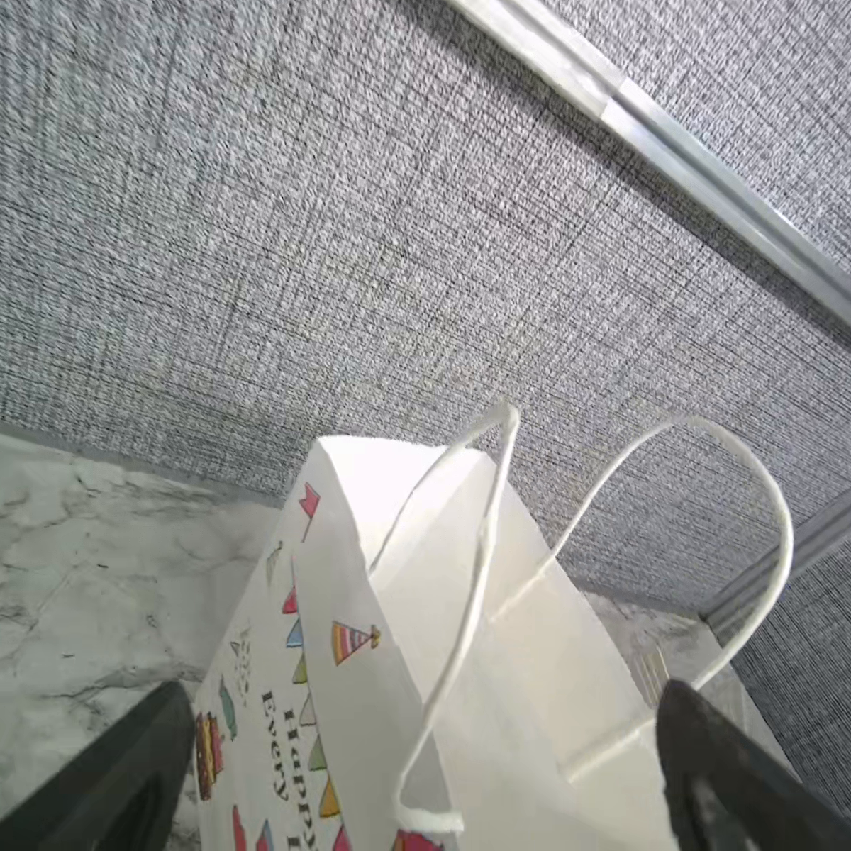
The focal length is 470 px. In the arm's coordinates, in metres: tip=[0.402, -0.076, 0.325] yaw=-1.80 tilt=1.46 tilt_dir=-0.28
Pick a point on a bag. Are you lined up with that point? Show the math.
Bag: pixel (321, 722)
Where the gripper would land if it went straight down: below the image
Offset right in the image ≈ 0.017 m
Offset up in the image ≈ 0.049 m
Image right, in the arm's axes = (cos(yaw), sin(yaw)) = (cos(-1.80), sin(-1.80)) = (-0.227, -0.974)
Image up, in the arm's axes = (-sin(yaw), cos(yaw)) = (0.974, -0.227)
Move = offset right × image right + offset up × image up = 0.017 × (-0.227, -0.974) + 0.049 × (0.974, -0.227) = (0.044, -0.028) m
New position = tip + move = (0.402, -0.076) + (0.044, -0.028) = (0.446, -0.104) m
Distance to move = √(0.044² + (-0.028)²) = 0.052 m
Lined up (within 0.02 m)? 0.052 ≥ 0.02, so no
